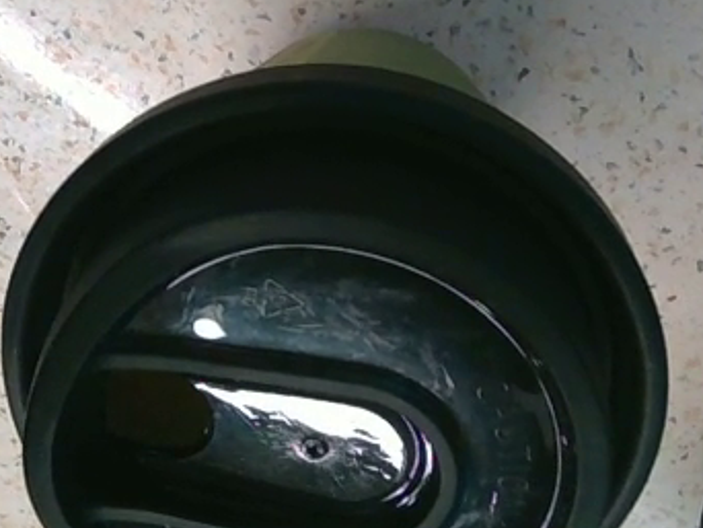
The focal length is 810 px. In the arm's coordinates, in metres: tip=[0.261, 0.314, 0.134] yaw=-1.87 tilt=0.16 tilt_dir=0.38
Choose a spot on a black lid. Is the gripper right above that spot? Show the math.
Black lid: pixel (321, 319)
Where the gripper would land: (325, 441)
Gap right in the image ≈ 0.000 m
Gap up in the image ≈ 0.018 m
Image right, in the arm's axes = (cos(yaw), sin(yaw)) = (cos(-1.87), sin(-1.87)) = (-0.295, -0.956)
Image up, in the arm's axes = (-sin(yaw), cos(yaw)) = (0.956, -0.295)
Move = gap right · image right + gap up · image up = 0.000 · (-0.295, -0.956) + 0.018 · (0.956, -0.295) = (0.017, -0.005) m
Target = tip + move = (0.261, 0.314) + (0.017, -0.005) = (0.278, 0.309) m
Length of the move = √(0.017² + (-0.005)²) = 0.018 m
Lined up (within 0.02 m)? 0.018 < 0.02, so yes
